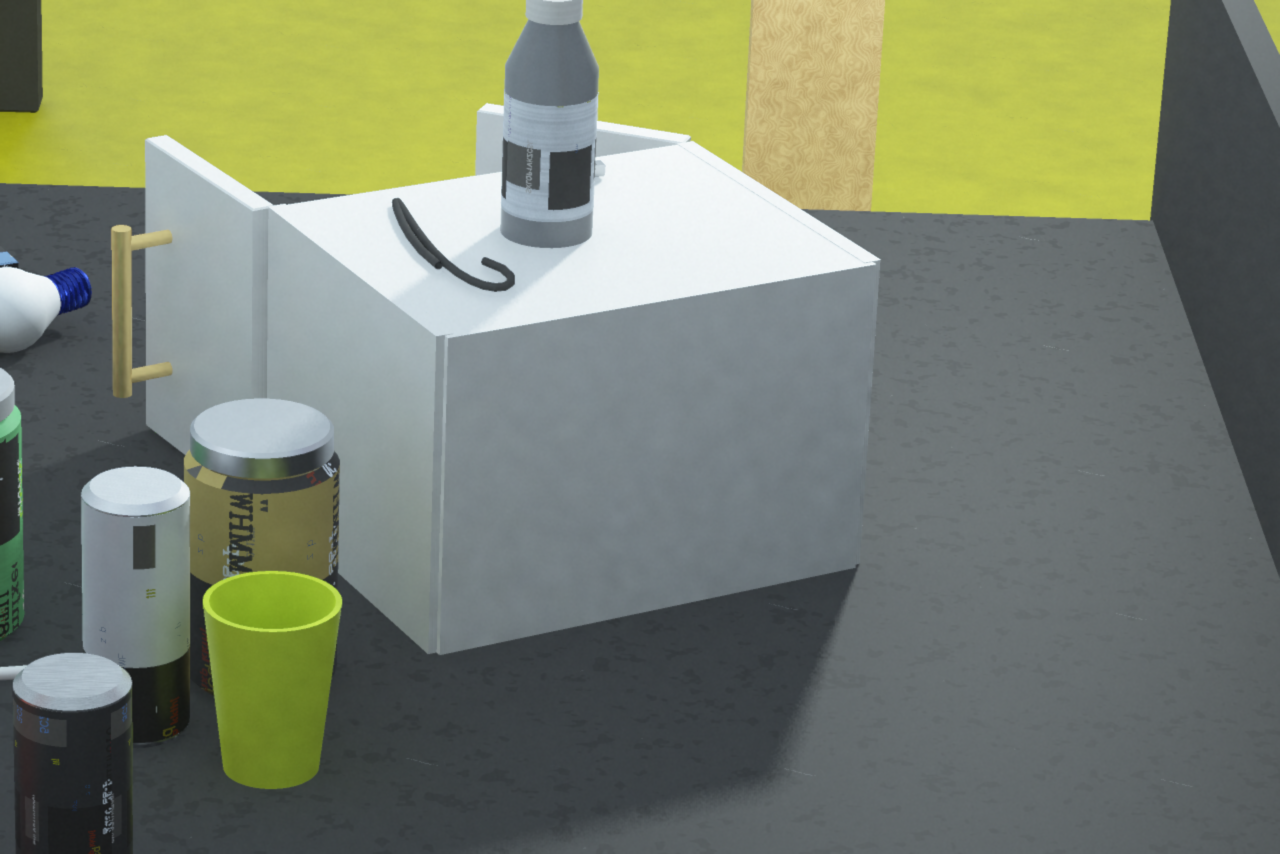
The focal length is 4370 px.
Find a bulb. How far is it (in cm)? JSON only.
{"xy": [37, 303], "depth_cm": 261.8}
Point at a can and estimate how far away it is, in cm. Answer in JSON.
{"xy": [140, 591], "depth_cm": 214.3}
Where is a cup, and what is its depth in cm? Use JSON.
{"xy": [271, 673], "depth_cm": 211.5}
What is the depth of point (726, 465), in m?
2.338
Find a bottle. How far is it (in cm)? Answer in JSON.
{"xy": [549, 130], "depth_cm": 231.2}
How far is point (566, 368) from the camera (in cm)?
226.2
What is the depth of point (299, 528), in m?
2.191
